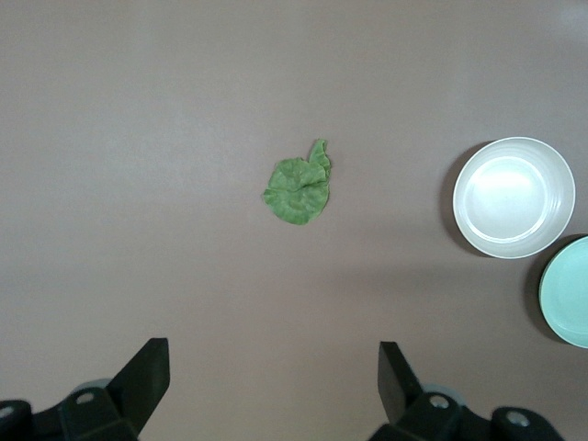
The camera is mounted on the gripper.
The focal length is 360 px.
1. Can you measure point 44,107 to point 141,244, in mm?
277
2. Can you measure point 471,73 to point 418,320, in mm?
425
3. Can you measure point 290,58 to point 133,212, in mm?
368
